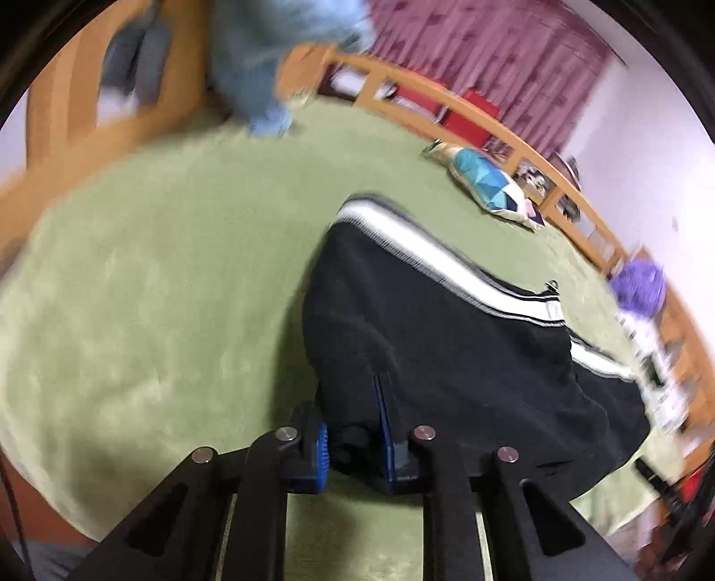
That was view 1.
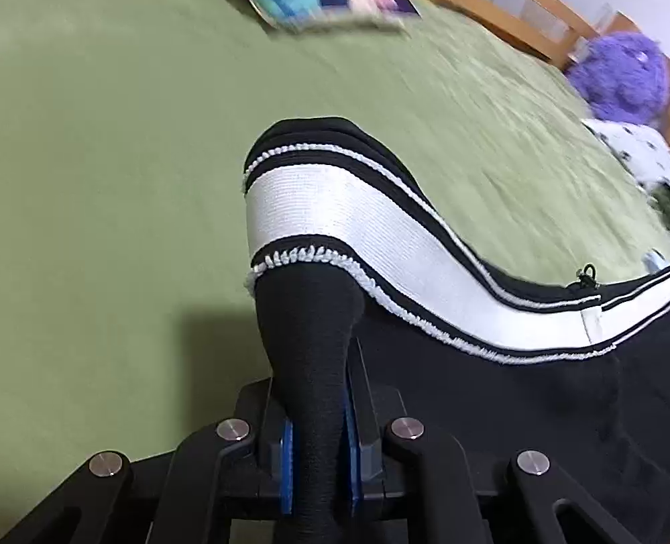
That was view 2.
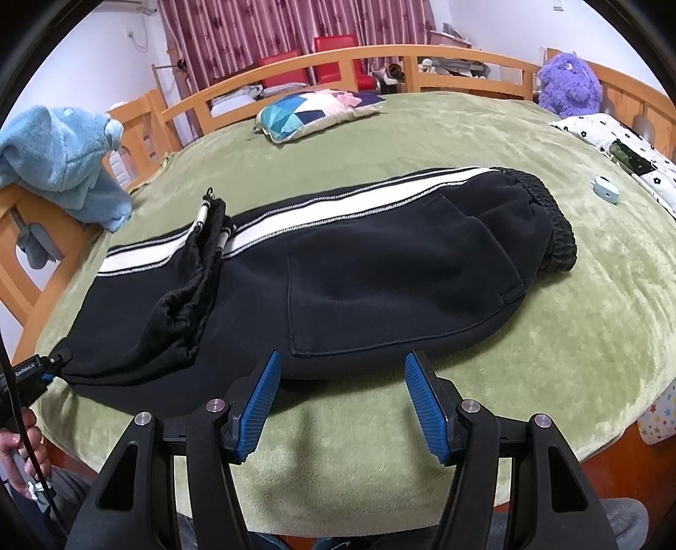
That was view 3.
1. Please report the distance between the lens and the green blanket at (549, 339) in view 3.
about 15.8 cm
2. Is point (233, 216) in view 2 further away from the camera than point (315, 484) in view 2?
yes
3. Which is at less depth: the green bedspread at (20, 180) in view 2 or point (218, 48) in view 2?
the green bedspread at (20, 180) in view 2
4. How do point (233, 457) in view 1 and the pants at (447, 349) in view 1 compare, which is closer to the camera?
point (233, 457) in view 1
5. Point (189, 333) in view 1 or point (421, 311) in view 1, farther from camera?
point (421, 311) in view 1
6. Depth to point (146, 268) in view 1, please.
about 15.8 cm
